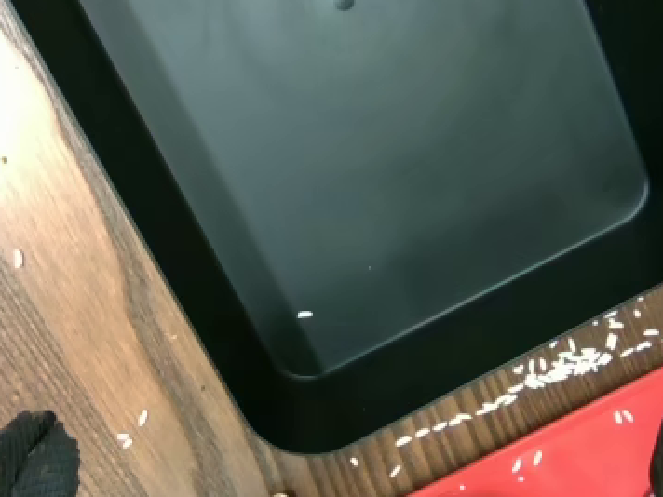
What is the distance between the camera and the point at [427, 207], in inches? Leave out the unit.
9.0

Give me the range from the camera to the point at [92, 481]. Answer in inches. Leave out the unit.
9.6

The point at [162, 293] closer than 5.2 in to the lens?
No.

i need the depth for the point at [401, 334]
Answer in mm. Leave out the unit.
239

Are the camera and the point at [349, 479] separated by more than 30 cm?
No.

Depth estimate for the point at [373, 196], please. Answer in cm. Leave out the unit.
22.7

